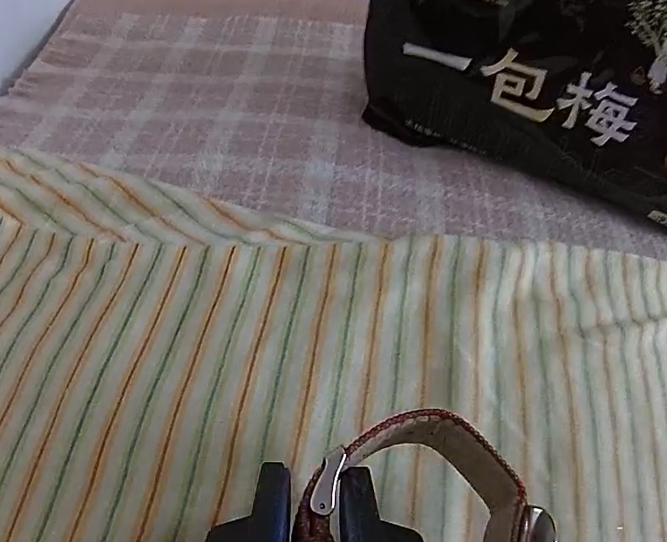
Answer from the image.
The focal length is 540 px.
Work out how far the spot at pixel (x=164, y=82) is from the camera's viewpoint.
10.8 in.
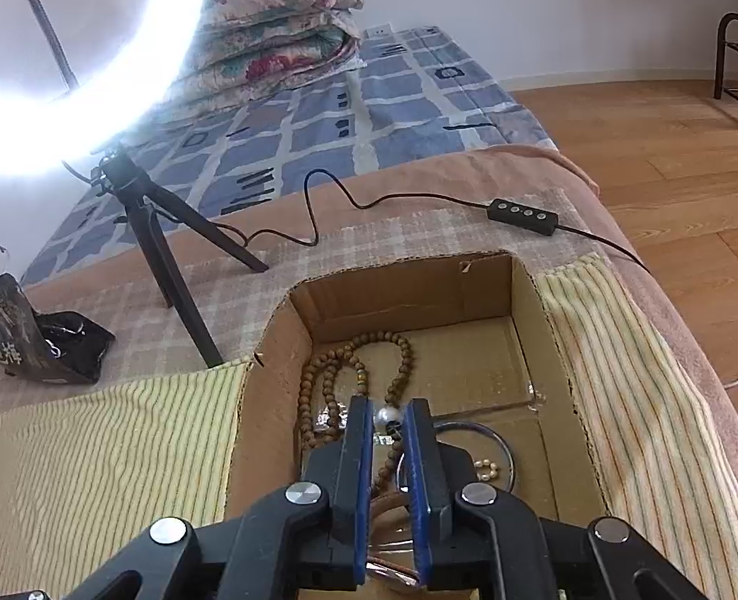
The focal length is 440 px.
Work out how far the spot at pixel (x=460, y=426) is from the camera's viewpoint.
10.1 in.
